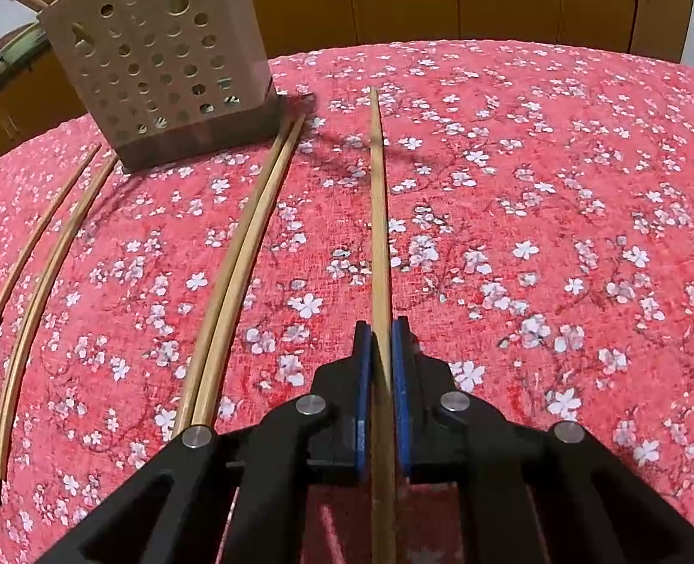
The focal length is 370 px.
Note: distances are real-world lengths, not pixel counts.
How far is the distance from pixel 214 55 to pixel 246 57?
19 mm

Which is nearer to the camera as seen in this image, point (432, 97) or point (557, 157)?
point (557, 157)

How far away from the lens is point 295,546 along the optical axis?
50 mm

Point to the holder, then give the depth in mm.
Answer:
[161, 54], 166 mm

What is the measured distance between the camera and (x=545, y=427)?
10.3 centimetres

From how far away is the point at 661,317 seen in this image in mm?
110

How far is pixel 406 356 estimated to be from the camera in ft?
0.329

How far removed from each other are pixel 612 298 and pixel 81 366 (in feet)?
0.801

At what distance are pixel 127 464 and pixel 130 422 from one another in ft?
0.062

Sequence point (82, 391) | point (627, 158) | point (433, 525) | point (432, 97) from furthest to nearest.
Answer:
1. point (432, 97)
2. point (627, 158)
3. point (82, 391)
4. point (433, 525)

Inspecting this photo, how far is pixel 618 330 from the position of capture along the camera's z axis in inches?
4.47

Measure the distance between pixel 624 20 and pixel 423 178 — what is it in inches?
63.76

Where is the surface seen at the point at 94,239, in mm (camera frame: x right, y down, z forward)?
(-166, -22, 200)

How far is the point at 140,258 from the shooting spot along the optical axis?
0.591 feet

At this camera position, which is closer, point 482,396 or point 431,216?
point 482,396

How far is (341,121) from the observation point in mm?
219

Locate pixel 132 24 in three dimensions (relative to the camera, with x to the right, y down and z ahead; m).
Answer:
(-0.127, -0.138, 0.145)

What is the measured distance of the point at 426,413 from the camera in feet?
0.266
